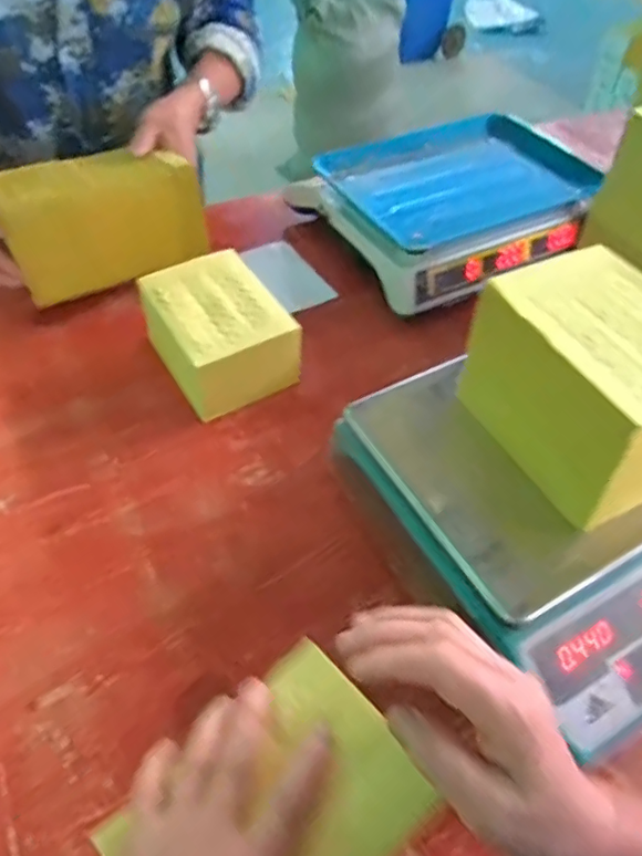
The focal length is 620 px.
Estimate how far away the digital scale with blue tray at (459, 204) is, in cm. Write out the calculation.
Edge pixels: (345, 238), (605, 174)
Real span ≈ 35.6 cm
Span in the image = √((605 - 345)² + (238 - 174)²) = 268 px
Distance from the camera = focal length · real span / span in the image = 620 · 35.6 / 268 = 82.4 cm
